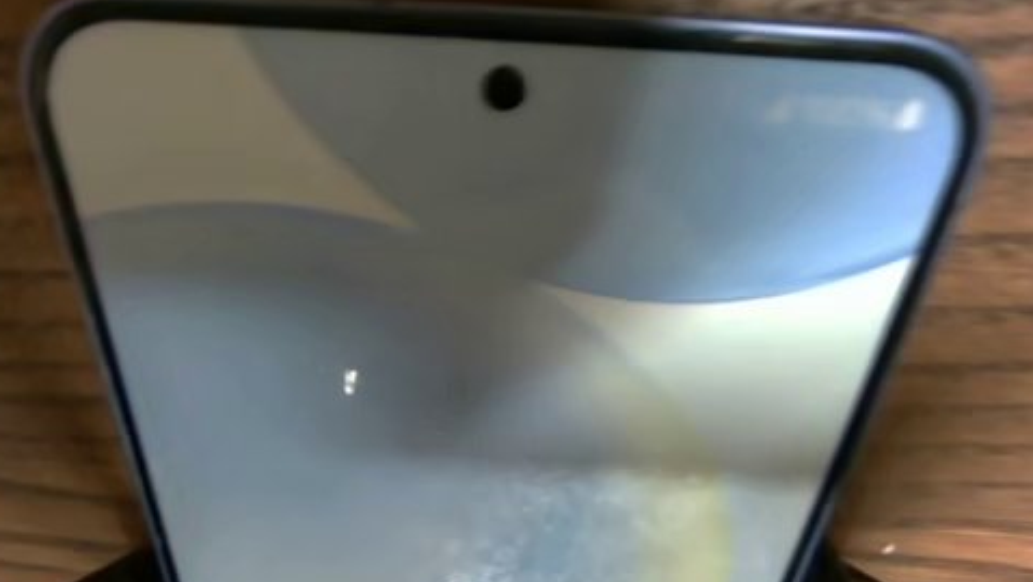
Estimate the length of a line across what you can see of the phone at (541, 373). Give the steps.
True size ~ 8.1 cm
Opposite edges: (101, 355), (876, 388)
Size in the image = sqrt((876 - 101)**2 + (388 - 355)**2) = 776 px
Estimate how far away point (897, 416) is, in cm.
7.9
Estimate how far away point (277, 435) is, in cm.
7.5
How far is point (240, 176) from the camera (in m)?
0.062
